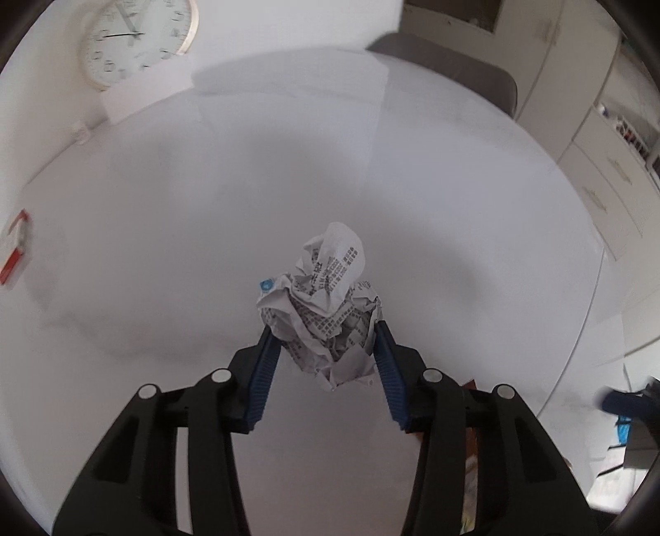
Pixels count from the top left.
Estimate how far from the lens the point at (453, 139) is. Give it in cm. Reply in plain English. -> Around 33.4 centimetres.
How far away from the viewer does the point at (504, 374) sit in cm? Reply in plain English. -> Looks like 17.5 centimetres.
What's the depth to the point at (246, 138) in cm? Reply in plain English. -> About 30.5 centimetres.
